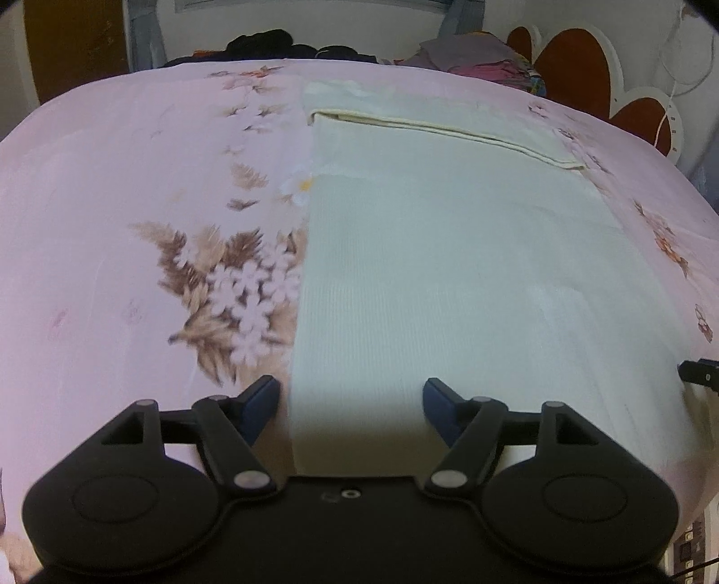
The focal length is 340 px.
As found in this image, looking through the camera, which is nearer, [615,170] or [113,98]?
[113,98]

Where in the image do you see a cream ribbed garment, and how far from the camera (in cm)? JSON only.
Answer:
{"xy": [450, 270], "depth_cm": 20.9}

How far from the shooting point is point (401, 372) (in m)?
0.162

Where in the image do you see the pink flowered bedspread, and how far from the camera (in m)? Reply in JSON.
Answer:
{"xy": [113, 202], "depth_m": 0.216}

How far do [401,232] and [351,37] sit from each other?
6.420 feet

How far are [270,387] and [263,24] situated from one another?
205.8 centimetres

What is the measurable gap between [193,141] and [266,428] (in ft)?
0.952

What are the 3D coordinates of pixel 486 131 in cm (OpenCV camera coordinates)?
(18.2, -23.1, 37.6)

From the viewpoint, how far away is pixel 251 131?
0.299 metres

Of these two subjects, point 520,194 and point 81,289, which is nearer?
point 81,289

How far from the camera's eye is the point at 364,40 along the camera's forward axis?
1.503 metres

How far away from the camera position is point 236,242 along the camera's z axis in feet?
0.666

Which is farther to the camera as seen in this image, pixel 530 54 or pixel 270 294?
pixel 530 54

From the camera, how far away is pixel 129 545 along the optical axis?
1.36 inches

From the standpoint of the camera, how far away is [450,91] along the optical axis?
47.4 centimetres

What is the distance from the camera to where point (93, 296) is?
0.534ft

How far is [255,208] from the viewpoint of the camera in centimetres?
22.5

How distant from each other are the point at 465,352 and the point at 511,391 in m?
0.034

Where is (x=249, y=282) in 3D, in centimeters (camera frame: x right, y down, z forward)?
(-5.9, -1.2, 18.5)
